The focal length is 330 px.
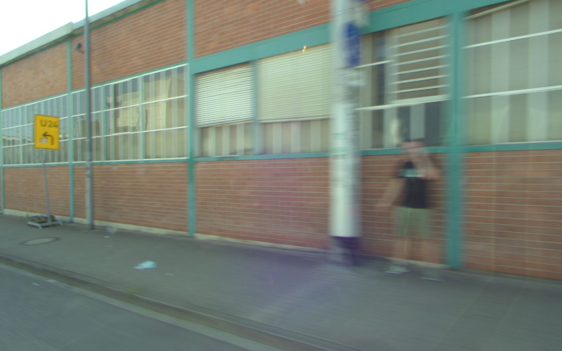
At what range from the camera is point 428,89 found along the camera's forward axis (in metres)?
4.75

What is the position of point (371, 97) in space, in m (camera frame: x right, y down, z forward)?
(1.43, -1.19, 5.34)

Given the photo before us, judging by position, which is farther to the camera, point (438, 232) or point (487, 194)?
point (438, 232)

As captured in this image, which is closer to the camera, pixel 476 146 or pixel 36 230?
pixel 476 146

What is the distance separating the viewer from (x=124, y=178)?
332 inches

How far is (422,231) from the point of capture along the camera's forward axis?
13.9 ft

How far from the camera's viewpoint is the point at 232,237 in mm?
6509

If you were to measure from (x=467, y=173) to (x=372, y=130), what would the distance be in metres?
1.52

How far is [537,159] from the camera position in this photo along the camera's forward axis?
3993mm

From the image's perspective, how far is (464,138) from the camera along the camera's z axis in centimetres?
440

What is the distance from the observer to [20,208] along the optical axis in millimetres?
11752

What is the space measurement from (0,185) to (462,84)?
15.4 meters

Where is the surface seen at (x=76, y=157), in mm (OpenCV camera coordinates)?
(-5989, -501, 9765)

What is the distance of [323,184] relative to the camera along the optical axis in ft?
17.9

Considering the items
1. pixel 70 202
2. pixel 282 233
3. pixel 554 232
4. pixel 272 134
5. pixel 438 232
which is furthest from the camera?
pixel 70 202

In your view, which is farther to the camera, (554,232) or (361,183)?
(361,183)

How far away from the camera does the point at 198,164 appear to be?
6.99 m

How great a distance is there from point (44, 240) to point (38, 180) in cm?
447

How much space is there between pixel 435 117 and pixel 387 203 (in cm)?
180

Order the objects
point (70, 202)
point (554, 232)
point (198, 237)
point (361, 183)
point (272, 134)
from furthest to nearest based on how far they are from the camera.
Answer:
point (70, 202), point (198, 237), point (272, 134), point (361, 183), point (554, 232)

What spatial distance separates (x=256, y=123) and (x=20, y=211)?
10519mm

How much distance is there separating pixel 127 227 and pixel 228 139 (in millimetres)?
3758

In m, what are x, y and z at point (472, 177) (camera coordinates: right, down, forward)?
(2.49, 0.03, 4.34)
